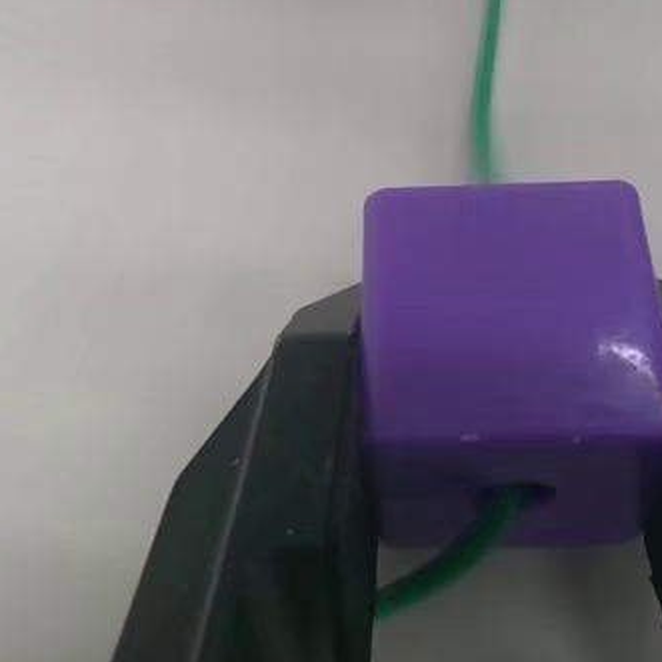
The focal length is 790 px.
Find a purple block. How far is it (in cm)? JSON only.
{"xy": [515, 333], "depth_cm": 7.3}
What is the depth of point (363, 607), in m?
0.067
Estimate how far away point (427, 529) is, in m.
0.082
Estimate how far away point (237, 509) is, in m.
0.060
